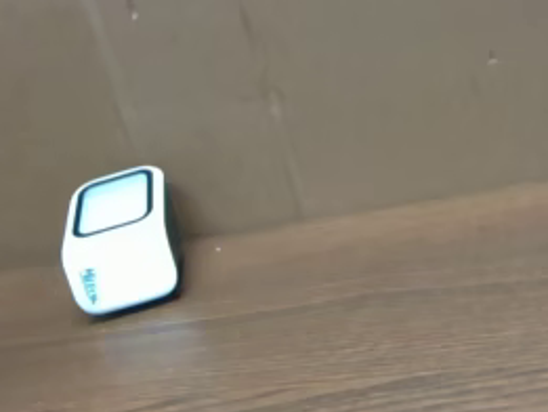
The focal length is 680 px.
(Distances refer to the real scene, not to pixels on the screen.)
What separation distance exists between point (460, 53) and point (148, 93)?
0.285m

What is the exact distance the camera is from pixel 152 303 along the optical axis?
58.5 centimetres

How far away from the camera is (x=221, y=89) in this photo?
62.8 cm

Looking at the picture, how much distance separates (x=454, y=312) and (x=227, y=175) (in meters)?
0.290

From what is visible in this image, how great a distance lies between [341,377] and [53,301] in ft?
1.120

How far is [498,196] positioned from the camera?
0.590 metres

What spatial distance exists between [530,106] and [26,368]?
465mm

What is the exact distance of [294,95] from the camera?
0.615 meters

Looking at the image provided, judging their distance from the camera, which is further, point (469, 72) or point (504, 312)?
point (469, 72)

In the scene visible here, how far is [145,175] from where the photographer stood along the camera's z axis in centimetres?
62.9

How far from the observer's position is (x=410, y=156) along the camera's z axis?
24.18 inches

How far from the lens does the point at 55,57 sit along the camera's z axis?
654 millimetres

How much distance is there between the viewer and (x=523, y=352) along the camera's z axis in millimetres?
390

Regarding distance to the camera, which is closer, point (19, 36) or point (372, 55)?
point (372, 55)

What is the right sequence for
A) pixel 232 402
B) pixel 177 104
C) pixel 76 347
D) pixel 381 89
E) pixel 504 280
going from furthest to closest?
pixel 177 104 → pixel 381 89 → pixel 76 347 → pixel 504 280 → pixel 232 402

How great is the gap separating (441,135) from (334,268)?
15.6cm

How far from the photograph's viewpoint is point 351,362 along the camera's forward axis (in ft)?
1.408

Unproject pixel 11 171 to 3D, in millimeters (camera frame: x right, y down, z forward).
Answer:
(-273, -35, 724)

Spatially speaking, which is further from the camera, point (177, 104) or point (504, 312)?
point (177, 104)

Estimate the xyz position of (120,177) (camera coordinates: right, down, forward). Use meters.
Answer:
(-0.141, -0.026, 0.640)

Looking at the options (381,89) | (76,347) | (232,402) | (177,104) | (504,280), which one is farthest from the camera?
(177,104)

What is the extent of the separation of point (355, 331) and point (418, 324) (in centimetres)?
4.4

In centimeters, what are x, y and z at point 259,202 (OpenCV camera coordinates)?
(-1.4, -0.2, 67.0)
